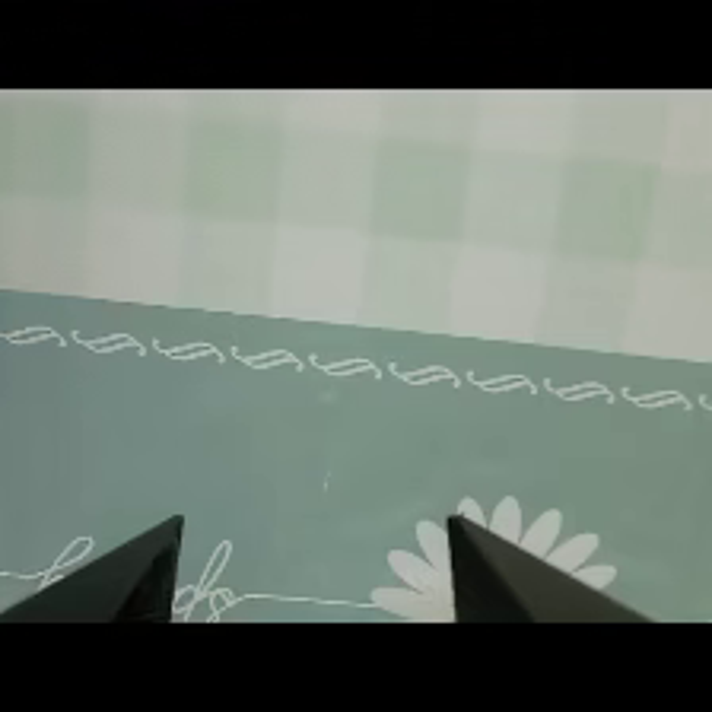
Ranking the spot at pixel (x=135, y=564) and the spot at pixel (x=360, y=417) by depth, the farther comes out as the spot at pixel (x=360, y=417).
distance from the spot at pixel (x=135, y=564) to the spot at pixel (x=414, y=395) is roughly 0.20 meters
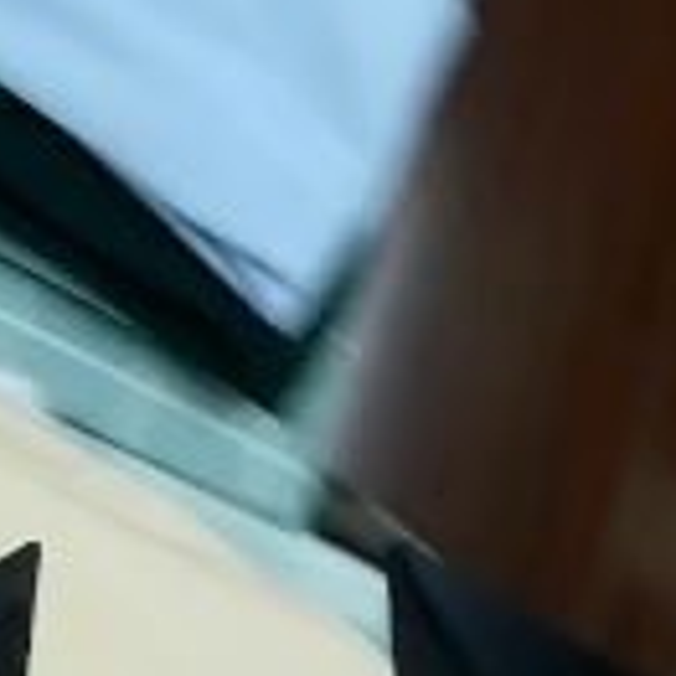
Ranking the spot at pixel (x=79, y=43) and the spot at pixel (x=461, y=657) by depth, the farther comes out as the spot at pixel (x=79, y=43).
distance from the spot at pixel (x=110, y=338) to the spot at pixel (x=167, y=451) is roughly 0.05 meters
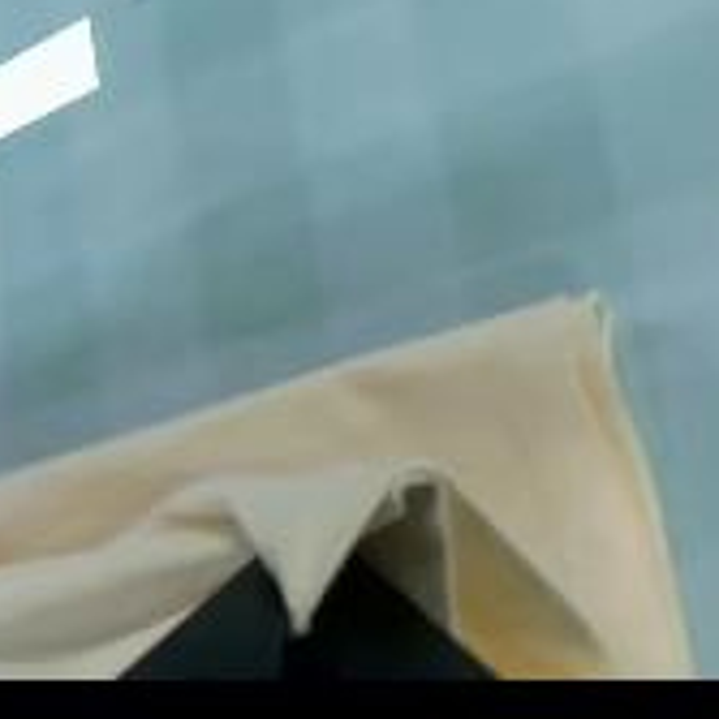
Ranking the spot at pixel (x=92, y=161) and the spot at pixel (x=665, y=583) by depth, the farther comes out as the spot at pixel (x=92, y=161).
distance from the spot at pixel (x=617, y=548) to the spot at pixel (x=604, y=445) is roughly 0.02 meters
